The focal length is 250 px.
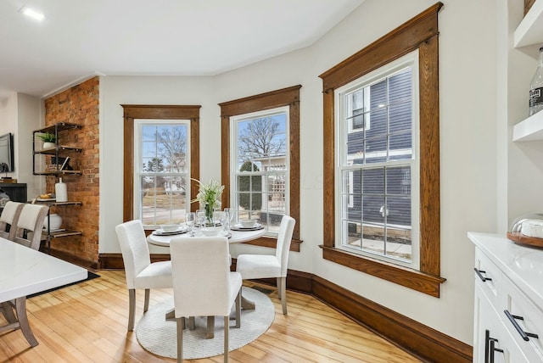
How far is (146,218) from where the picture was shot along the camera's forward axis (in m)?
3.76

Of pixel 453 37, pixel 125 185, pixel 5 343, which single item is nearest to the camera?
pixel 453 37

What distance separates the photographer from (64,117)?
4293 mm

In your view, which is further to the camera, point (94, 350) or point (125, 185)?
point (125, 185)

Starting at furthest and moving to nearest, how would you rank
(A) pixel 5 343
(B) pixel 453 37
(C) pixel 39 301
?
(C) pixel 39 301, (A) pixel 5 343, (B) pixel 453 37

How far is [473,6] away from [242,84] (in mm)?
2516

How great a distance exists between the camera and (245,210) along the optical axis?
11.4 ft

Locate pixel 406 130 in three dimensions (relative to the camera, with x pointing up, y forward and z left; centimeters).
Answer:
(41, 202, -107)

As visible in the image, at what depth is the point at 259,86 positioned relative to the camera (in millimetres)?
3312

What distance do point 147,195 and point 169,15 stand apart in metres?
2.39

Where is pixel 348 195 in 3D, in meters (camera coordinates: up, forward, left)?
(-0.14, 2.54, -0.77)

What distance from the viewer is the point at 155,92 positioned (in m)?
3.71

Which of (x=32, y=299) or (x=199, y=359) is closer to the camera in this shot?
(x=199, y=359)

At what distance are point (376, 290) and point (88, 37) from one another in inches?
153

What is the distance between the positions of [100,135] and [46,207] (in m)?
1.97

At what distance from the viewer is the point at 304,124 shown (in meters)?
2.95

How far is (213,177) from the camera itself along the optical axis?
3.65 metres

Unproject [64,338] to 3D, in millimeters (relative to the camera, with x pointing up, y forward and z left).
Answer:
(-1274, 2061, 1679)

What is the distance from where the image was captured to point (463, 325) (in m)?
1.63

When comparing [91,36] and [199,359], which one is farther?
[91,36]

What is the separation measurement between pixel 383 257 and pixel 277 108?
6.72 ft

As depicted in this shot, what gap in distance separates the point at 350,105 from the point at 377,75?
1.28 ft

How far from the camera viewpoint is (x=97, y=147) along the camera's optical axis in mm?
3754
